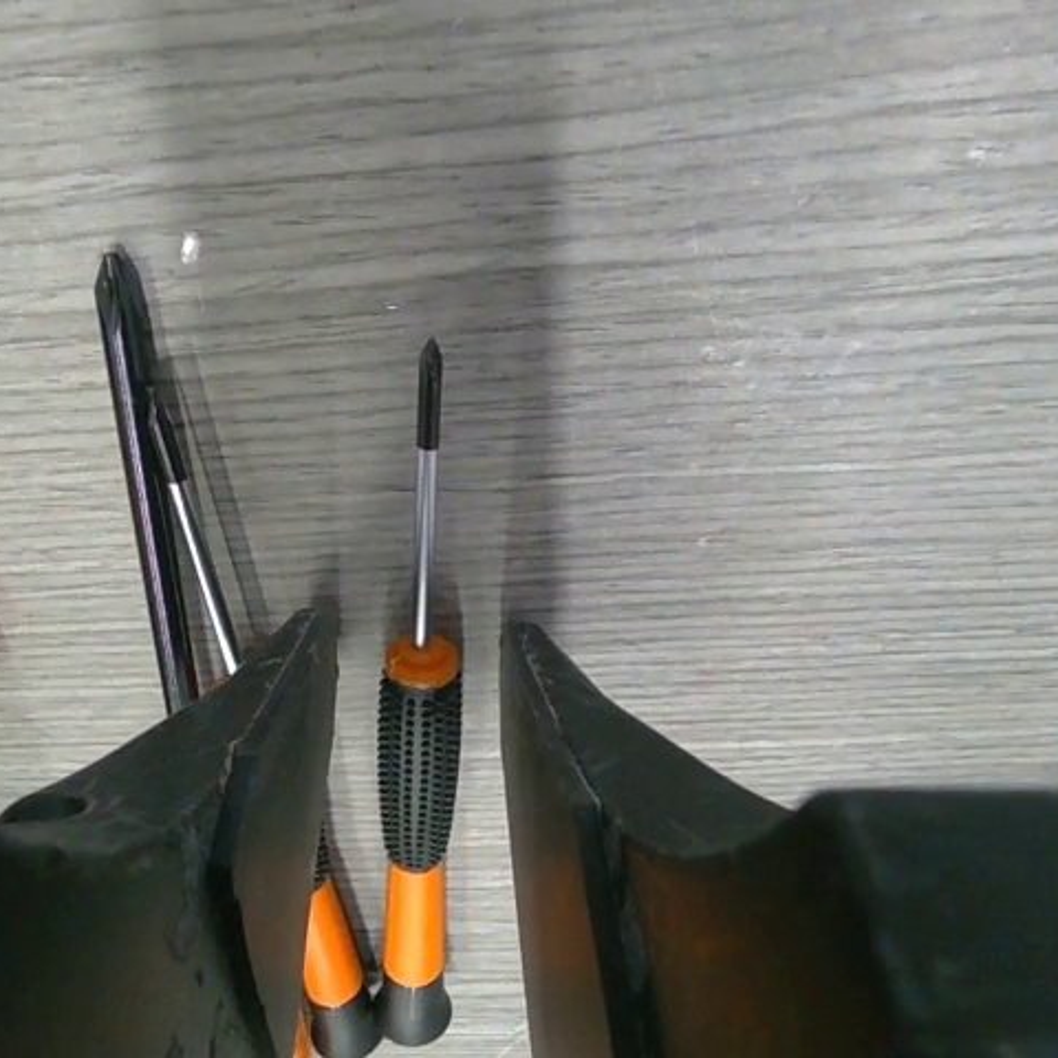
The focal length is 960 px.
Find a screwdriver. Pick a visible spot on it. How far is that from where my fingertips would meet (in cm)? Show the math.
Where the fingertips would meet: pixel (413, 640), depth ≈ 14.9 cm
Screwdriver: pixel (417, 706), depth ≈ 14.5 cm
Forward = object depth - fingertip depth = 14.5 - 14.9 = -0.4 cm
Right of the fingertips ≈ 0.1 cm
Down from the fingertips ≈ 1.0 cm
Total distance = √(forward² + right² + down²) = √((-0.4)² + 0.1² + 1.0²) = 1.1 cm
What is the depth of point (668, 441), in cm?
13.2
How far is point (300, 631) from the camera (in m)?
0.14
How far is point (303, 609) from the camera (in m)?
0.15
